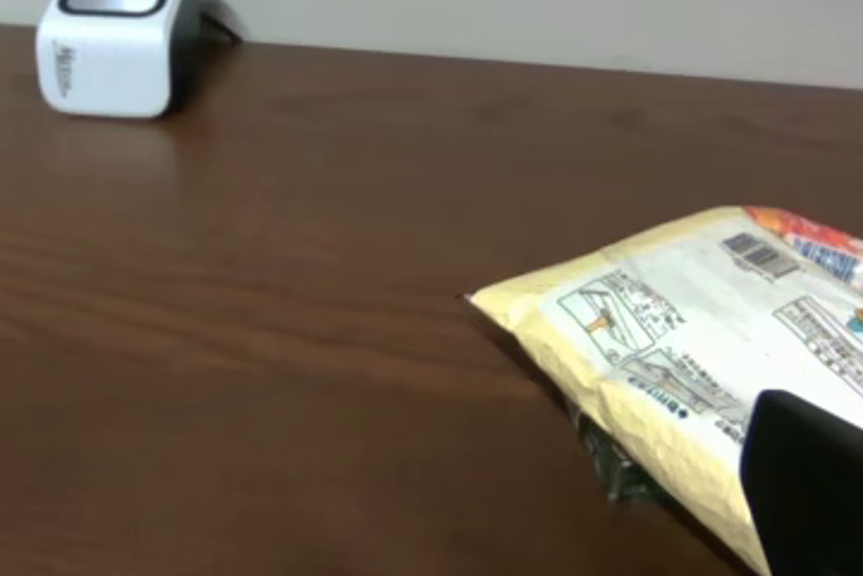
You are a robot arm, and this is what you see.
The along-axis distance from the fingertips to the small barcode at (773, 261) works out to 0.189 meters.
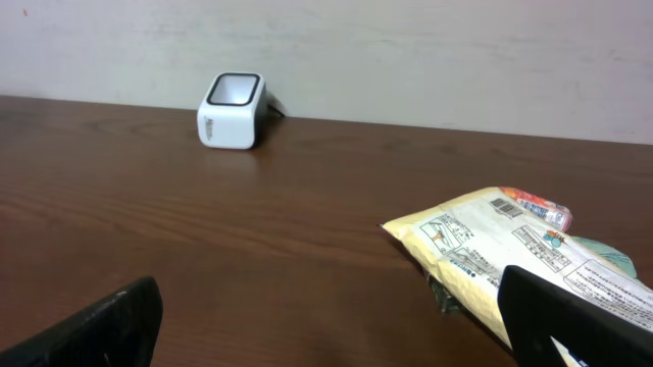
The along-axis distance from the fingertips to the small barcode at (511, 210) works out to 0.189 meters.
